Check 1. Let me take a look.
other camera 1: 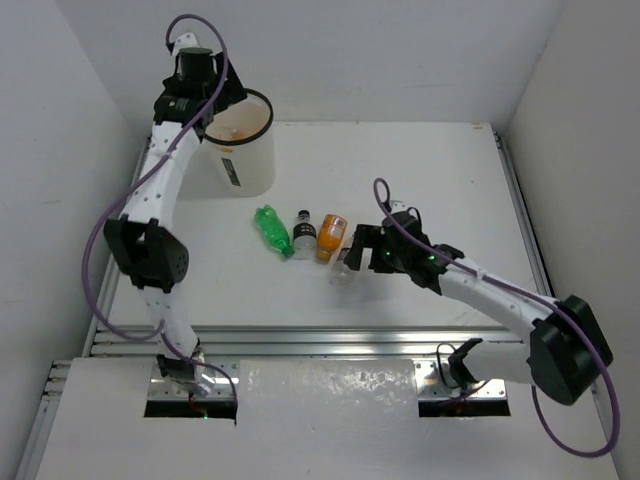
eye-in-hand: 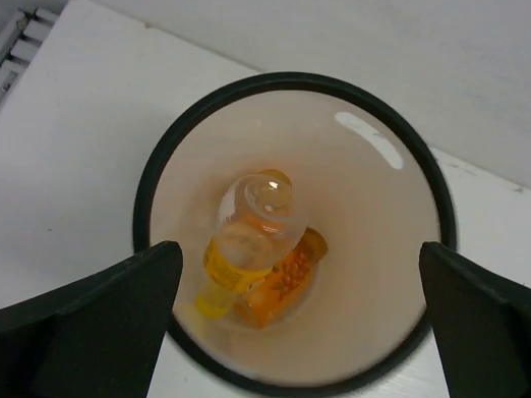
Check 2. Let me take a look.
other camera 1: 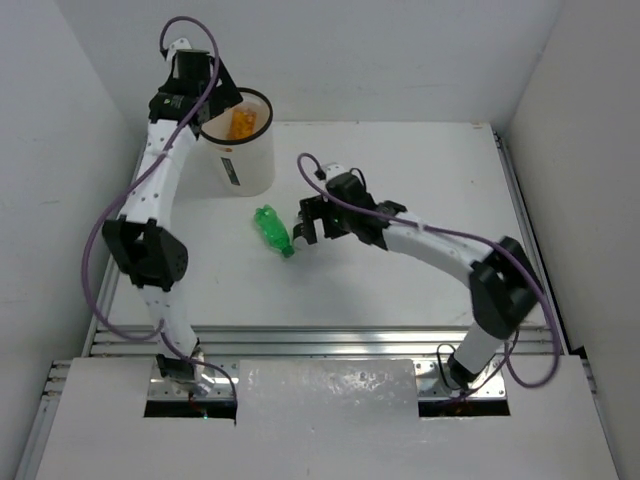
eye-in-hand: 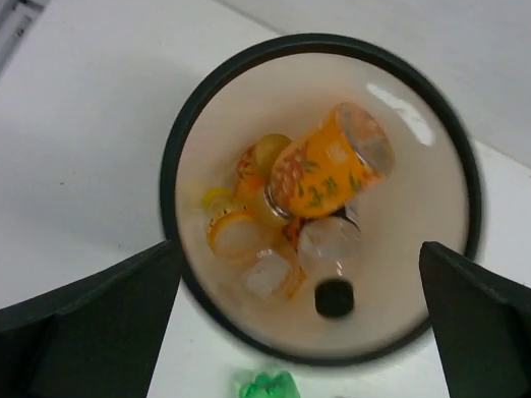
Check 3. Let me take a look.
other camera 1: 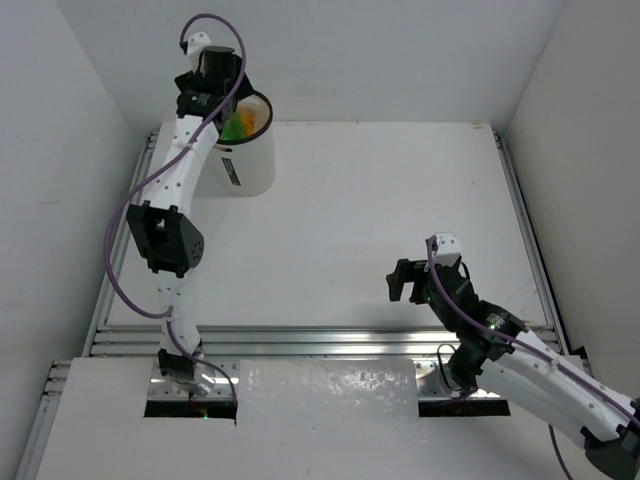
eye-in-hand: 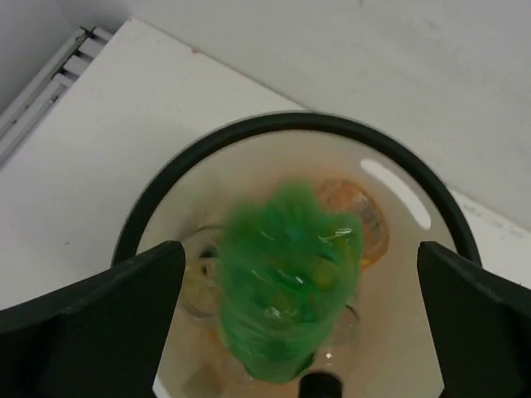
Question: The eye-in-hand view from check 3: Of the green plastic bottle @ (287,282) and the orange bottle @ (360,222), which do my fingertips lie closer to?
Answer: The green plastic bottle.

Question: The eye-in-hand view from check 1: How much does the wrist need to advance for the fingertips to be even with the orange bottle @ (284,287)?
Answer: 58 mm.

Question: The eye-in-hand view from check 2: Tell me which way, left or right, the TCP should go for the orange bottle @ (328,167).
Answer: Right.

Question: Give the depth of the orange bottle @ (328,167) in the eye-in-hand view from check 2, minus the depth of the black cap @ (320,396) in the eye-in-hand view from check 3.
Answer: 66 mm.

